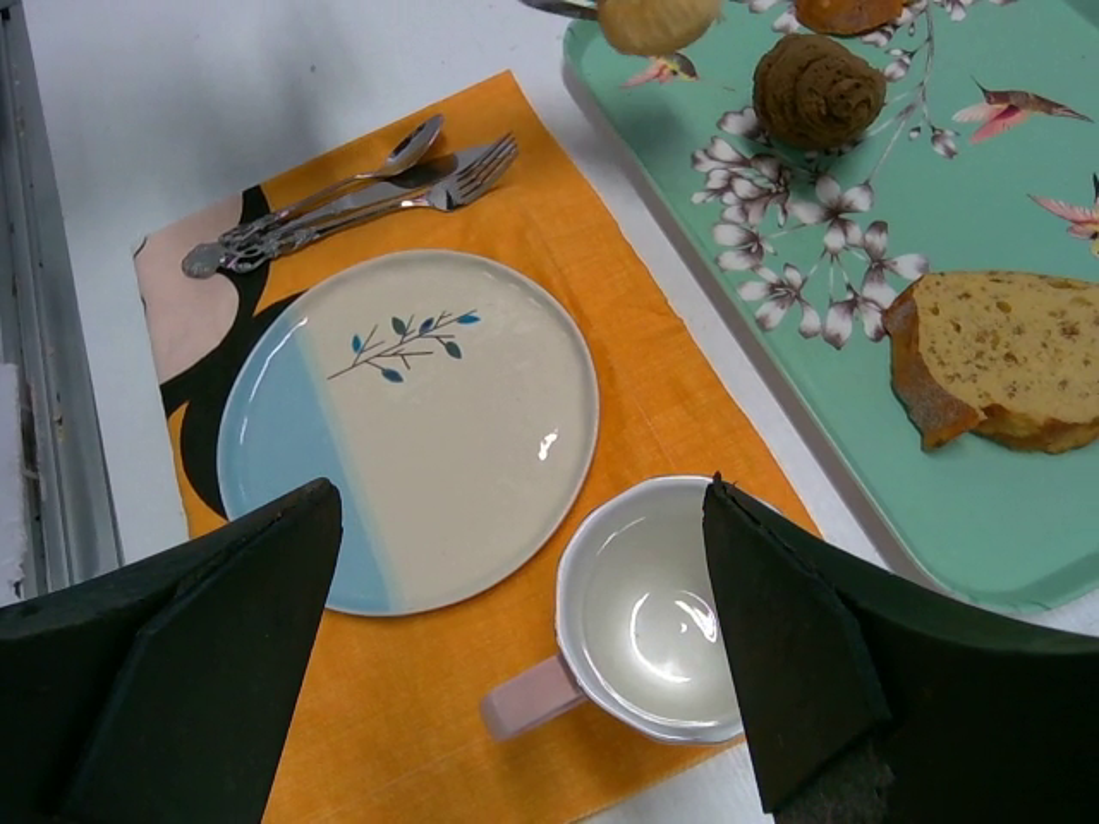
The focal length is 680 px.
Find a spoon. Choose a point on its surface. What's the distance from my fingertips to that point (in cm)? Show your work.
Where the fingertips would meet: pixel (521, 497), depth ≈ 14.9 cm
Spoon: pixel (418, 141), depth ≈ 43.2 cm
Forward = object depth - fingertip depth = 43.2 - 14.9 = 28.3 cm
Right of the fingertips ≈ -7.9 cm
Down from the fingertips ≈ -19.8 cm
Total distance = √(forward² + right² + down²) = √(28.3² + (-7.9)² + (-19.8)²) = 35.4 cm
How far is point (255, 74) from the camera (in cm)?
51.0
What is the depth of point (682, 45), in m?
0.352
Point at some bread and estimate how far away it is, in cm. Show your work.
Position in the image: (993, 347)
Edge pixels: (991, 272), (991, 438)
Apparent size = 438 - 272 = 166 px
True size ≈ 8.4 cm
Distance = focal length · true size / apparent size = 680 · 8.4 / 166 = 34.4 cm
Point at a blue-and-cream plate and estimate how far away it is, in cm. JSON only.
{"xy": [425, 381], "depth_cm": 37.3}
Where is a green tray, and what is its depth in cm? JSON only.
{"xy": [998, 524], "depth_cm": 30.9}
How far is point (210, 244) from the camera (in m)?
0.443
